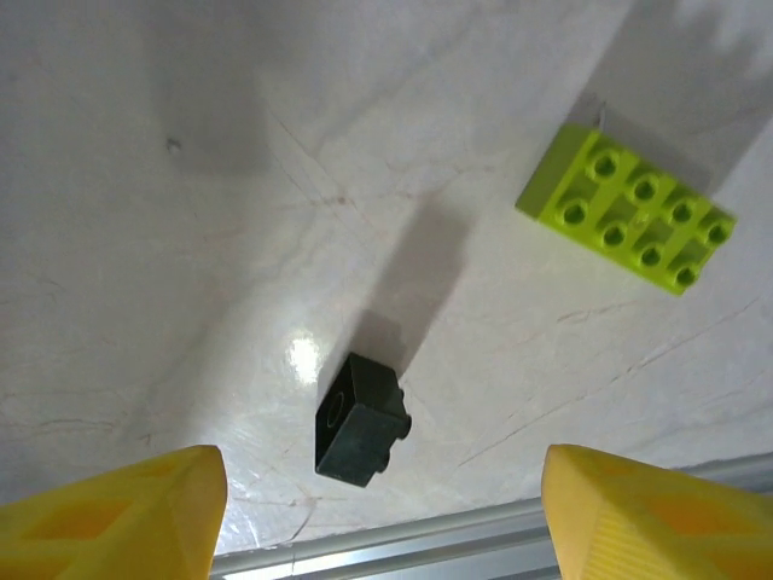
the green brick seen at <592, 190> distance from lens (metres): 0.145
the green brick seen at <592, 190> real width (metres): 0.030
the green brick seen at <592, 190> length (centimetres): 6.5
